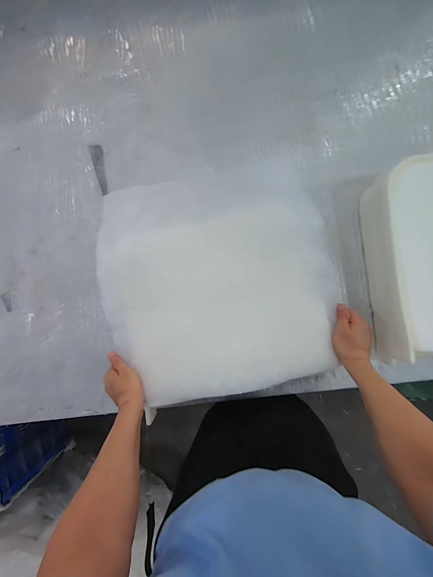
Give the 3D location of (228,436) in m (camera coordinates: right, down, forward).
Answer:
(0.032, 0.386, 0.638)

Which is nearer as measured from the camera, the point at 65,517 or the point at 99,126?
the point at 65,517

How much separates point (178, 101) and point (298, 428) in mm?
867

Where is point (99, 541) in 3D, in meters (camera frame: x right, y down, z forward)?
(-0.143, 0.310, 0.300)

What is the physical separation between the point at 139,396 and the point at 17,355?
0.384 meters

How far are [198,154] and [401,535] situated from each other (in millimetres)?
735

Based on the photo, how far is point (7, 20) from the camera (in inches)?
25.38

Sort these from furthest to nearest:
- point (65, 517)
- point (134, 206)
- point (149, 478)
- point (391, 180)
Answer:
point (149, 478)
point (134, 206)
point (391, 180)
point (65, 517)

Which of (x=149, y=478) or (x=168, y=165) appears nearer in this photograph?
(x=168, y=165)

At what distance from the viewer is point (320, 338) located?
546 millimetres

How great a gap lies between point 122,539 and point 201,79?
91.7cm

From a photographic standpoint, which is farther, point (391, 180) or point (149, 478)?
point (149, 478)

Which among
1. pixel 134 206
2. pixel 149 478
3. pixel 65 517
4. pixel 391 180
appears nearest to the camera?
pixel 65 517

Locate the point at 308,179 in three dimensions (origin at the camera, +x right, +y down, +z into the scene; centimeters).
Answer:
(23.0, -27.2, 60.9)

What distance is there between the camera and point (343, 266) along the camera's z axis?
61.4 centimetres

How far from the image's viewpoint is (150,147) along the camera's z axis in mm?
635

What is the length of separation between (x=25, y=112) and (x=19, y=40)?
0.633 feet

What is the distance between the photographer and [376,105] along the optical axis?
60.9cm

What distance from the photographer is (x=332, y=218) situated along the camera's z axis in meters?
0.609

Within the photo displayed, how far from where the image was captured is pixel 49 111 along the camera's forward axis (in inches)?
25.28

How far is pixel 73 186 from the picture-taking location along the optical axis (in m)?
0.638

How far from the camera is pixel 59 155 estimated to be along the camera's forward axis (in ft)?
2.104

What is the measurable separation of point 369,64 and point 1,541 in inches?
74.74
